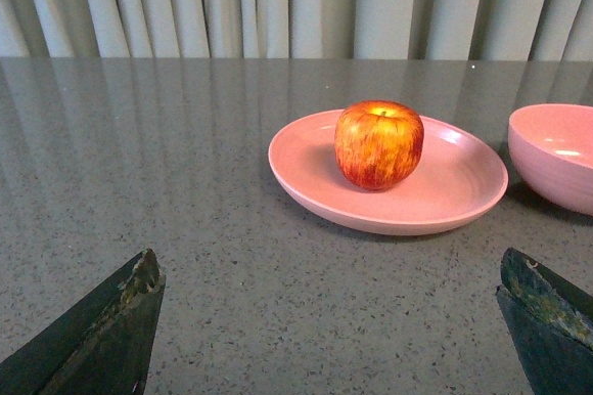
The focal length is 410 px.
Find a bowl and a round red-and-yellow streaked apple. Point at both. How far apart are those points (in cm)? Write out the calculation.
Bowl: at (559, 142), depth ~ 37.6 cm
Round red-and-yellow streaked apple: at (380, 134), depth ~ 29.4 cm
Gap across the image ~ 18.6 cm
Depth gap = 37.6 - 29.4 = 8.2 cm
Total distance = sqrt(gap across the image**2 + depth gap**2) = sqrt(18.6**2 + 8.2**2) = 20.3 cm
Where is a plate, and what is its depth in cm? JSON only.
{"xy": [460, 178], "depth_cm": 34.5}
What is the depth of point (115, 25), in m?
0.682
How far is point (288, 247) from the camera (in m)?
0.276
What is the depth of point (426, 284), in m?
0.247
